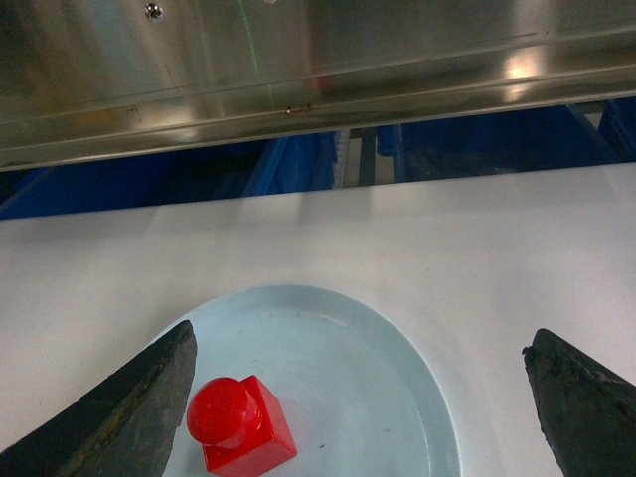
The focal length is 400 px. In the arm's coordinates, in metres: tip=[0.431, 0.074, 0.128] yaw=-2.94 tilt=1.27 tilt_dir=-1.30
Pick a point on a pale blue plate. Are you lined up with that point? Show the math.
Pale blue plate: at (361, 397)
Where the gripper would land if lowered vertically: (394, 458)
Gap right in the image ≈ -0.015 m
Gap up in the image ≈ 0.030 m
Image right, in the arm's axes = (cos(yaw), sin(yaw)) = (cos(-2.94), sin(-2.94)) = (-0.980, -0.200)
Image up, in the arm's axes = (-sin(yaw), cos(yaw)) = (0.200, -0.980)
Move = gap right × image right + gap up × image up = -0.015 × (-0.980, -0.200) + 0.030 × (0.200, -0.980) = (0.021, -0.026) m
Goal = tip + move = (0.431, 0.074) + (0.021, -0.026) = (0.452, 0.048) m
Distance to move = √(0.021² + (-0.026)²) = 0.033 m
Lined up (within 0.02 m)? 0.033 ≥ 0.02, so no
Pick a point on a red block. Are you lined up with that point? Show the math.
Red block: at (237, 421)
Where the gripper would land if lowered vertically: (394, 458)
Gap right in the image ≈ -0.057 m
Gap up in the image ≈ 0.001 m
Image right, in the arm's axes = (cos(yaw), sin(yaw)) = (cos(-2.94), sin(-2.94)) = (-0.980, -0.200)
Image up, in the arm's axes = (-sin(yaw), cos(yaw)) = (0.200, -0.980)
Move = gap right × image right + gap up × image up = -0.057 × (-0.980, -0.200) + 0.001 × (0.200, -0.980) = (0.056, 0.010) m
Goal = tip + move = (0.431, 0.074) + (0.056, 0.010) = (0.487, 0.084) m
Distance to move = √(0.056² + 0.010²) = 0.057 m
Lined up (within 0.02 m)? 0.057 ≥ 0.02, so no
